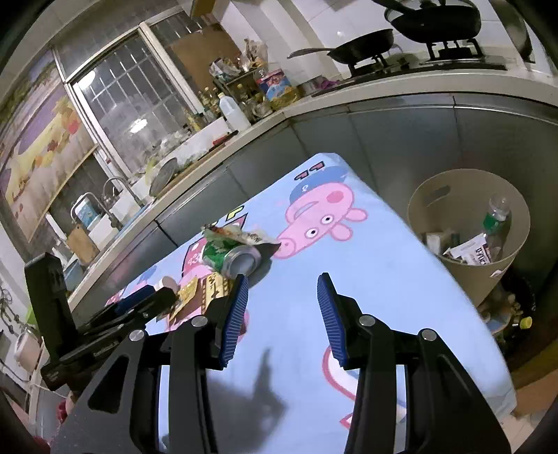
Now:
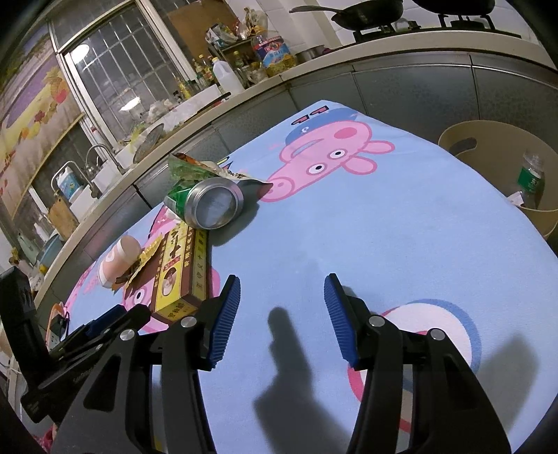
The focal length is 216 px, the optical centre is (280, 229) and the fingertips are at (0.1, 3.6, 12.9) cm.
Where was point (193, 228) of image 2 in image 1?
[227, 279]
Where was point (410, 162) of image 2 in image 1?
[376, 232]
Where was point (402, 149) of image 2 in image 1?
[374, 218]
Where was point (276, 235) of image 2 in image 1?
[284, 285]
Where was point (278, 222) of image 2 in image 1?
[285, 276]
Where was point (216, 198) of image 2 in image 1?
[243, 262]
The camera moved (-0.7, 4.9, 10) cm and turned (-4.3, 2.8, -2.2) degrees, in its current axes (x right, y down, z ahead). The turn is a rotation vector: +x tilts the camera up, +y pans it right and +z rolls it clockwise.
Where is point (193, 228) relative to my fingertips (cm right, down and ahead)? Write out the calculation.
Match in image 1: (227, 279)
Lens distortion: too large to triangulate
Depth by eye ≈ 21.2 cm
Right of the camera ≈ -9.2 cm
Down from the camera ≈ -0.1 cm
From the fingertips = (right, down, depth) − fingertips = (-9.2, -0.1, 21.2) − (0.1, 3.6, 12.9) = (-9.3, -3.7, 8.3) cm
Between the fingers? no
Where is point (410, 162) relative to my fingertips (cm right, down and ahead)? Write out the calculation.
Match in image 1: (376, 232)
Lens distortion: too large to triangulate
Depth by eye ≈ 16.2 cm
Right of the camera ≈ 11.7 cm
Down from the camera ≈ -6.0 cm
From the fingertips = (right, down, depth) − fingertips = (11.7, -6.0, 16.2) − (0.1, 3.6, 12.9) = (11.6, -9.6, 3.3) cm
Between the fingers? no
